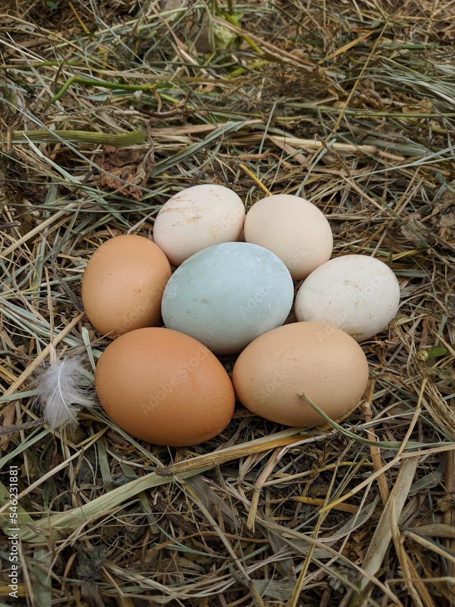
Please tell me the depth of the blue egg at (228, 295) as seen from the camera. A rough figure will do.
Somewhere near 23 centimeters.
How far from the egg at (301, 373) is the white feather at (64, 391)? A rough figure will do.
My estimate is 10 centimeters.
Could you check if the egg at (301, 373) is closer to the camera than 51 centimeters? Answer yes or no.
yes
